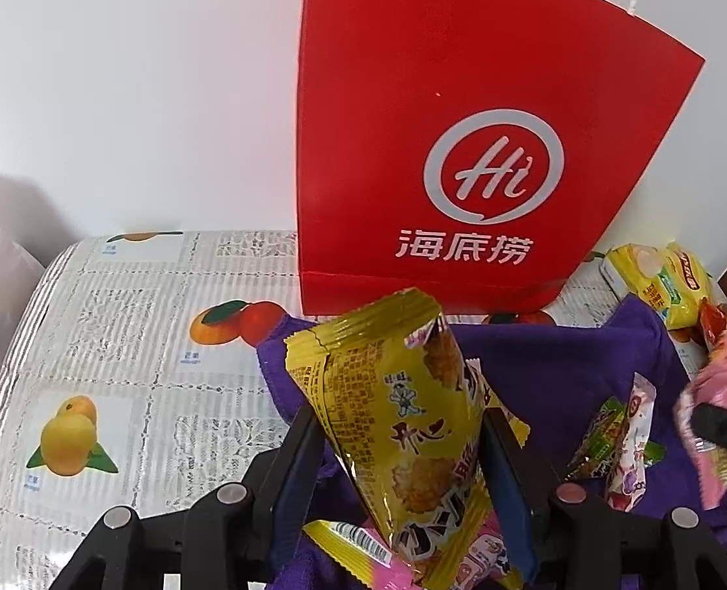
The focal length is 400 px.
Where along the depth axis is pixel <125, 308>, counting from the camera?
306 mm
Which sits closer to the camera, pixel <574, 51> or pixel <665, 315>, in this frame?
pixel <574, 51>
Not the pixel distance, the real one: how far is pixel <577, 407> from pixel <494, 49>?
265 mm
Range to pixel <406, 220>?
245 mm
